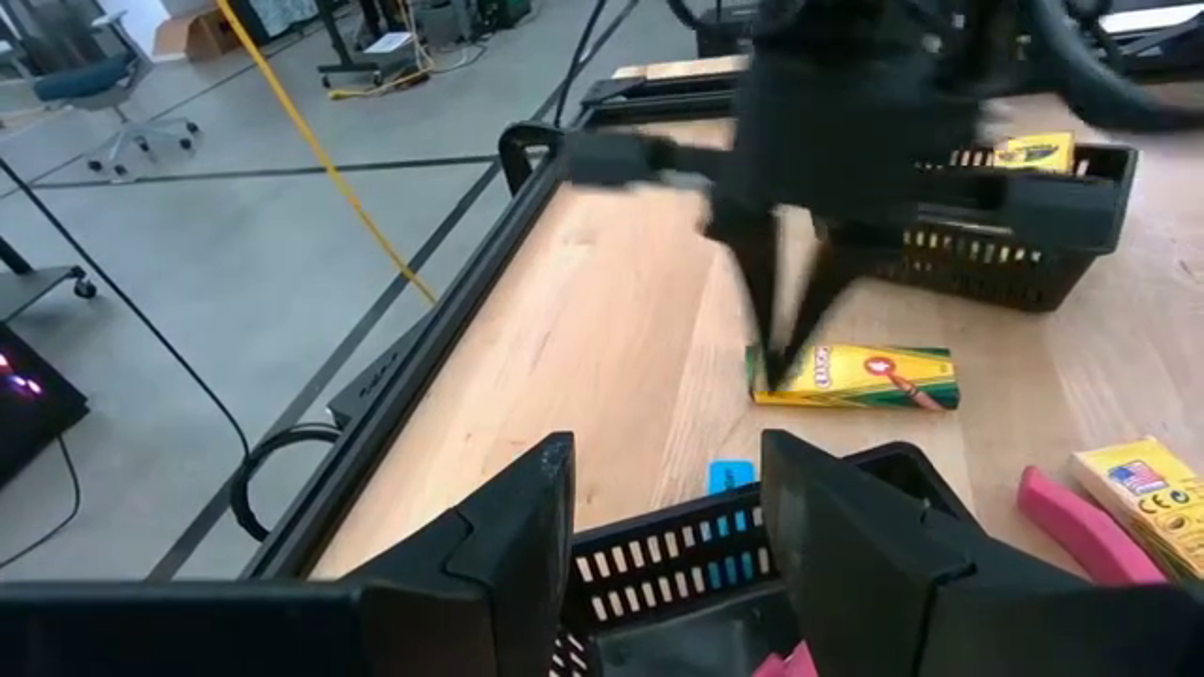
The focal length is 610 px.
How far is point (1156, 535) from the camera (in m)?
0.223
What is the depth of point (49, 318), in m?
2.659
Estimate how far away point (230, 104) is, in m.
4.869
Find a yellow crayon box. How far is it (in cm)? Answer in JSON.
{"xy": [860, 377], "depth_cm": 31.5}
